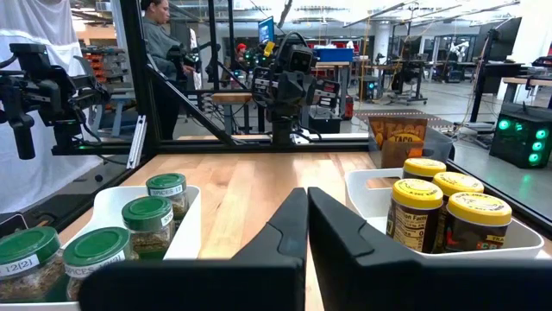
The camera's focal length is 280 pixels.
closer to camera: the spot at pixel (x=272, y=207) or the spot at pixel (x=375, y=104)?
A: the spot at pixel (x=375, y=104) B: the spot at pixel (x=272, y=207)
B
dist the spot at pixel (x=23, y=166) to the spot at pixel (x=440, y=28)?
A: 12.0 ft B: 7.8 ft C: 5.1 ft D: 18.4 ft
D
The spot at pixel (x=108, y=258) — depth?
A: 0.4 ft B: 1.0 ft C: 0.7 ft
C
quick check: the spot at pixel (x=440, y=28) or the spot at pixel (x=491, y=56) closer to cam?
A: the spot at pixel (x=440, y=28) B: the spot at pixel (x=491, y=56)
B
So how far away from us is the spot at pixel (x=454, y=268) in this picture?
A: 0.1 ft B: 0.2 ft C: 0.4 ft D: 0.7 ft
A
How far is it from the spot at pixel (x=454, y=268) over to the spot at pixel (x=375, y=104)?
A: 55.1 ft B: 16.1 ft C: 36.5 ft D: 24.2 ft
B
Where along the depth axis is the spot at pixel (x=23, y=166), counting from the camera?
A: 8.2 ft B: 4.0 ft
A
